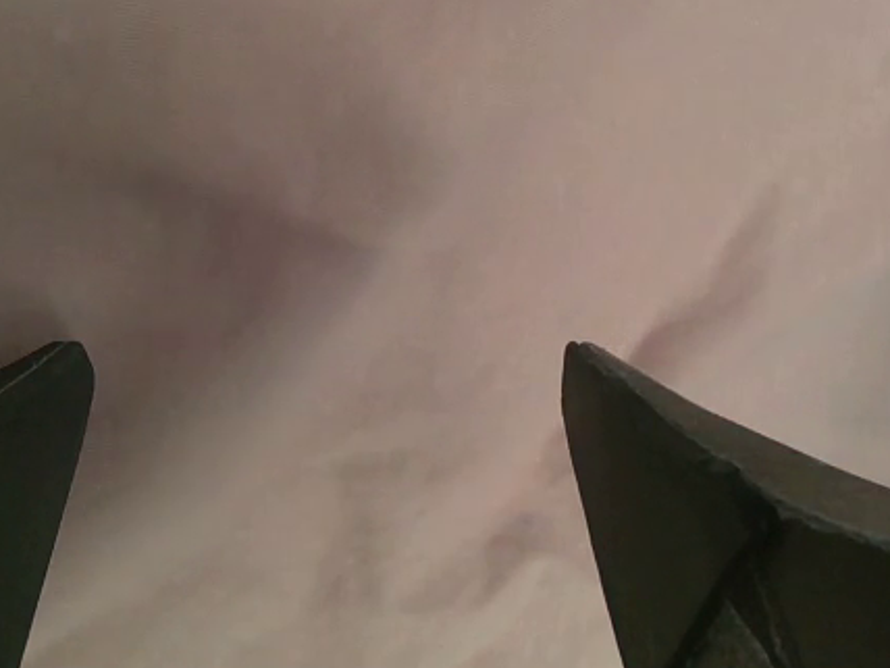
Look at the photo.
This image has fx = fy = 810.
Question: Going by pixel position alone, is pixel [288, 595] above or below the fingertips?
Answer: Below

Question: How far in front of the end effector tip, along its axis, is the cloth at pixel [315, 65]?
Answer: About 0.06 m

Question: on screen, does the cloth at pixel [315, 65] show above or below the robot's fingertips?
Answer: Above

